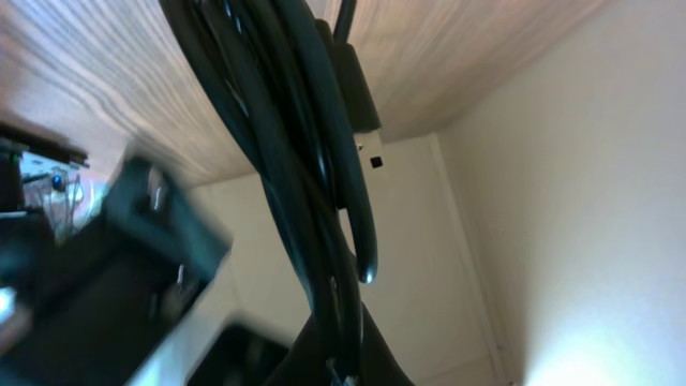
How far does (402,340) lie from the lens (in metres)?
0.94

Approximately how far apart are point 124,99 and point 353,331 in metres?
0.41

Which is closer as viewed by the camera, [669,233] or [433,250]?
[669,233]

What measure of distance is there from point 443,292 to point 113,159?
834mm

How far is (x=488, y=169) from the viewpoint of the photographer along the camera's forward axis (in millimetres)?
818

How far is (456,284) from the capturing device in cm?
97.0

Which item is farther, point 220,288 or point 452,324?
point 452,324

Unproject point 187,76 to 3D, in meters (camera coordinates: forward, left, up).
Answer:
(0.368, 0.167, 0.125)

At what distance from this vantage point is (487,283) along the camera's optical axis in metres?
0.95

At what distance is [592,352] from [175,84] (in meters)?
0.81

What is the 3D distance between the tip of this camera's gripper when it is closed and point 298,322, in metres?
0.86

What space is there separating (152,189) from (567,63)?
621 mm

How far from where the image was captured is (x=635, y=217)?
1.625 ft

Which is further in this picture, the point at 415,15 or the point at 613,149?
the point at 613,149

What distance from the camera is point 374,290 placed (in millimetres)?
943

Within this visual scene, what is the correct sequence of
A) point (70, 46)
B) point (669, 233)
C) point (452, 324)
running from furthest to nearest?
point (452, 324), point (669, 233), point (70, 46)

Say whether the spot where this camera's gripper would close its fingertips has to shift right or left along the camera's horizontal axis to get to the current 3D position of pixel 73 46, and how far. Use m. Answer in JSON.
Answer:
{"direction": "left", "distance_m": 0.219}

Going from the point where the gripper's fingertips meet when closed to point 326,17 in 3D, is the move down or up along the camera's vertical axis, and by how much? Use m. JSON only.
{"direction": "up", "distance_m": 0.202}

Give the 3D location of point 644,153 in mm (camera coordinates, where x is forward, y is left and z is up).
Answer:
(460, -403, 54)

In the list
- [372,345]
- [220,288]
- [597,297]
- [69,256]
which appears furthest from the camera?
[220,288]

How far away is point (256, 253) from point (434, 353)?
554mm

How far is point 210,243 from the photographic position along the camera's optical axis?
162 mm

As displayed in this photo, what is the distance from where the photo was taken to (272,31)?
6.4 cm

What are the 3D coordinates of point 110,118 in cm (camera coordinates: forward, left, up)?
(41.6, 28.1, 9.1)

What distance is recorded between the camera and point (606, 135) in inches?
20.03

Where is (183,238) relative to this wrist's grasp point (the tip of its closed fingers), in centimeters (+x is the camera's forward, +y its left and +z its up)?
(6.3, 7.2, 1.3)

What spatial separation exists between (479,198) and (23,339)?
2.891 feet
